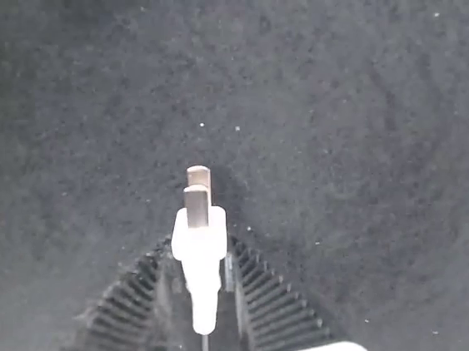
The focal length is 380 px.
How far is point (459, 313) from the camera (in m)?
0.149
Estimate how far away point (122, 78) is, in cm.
11.0
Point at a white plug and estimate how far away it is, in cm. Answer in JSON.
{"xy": [201, 249], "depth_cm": 11.2}
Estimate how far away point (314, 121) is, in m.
0.120
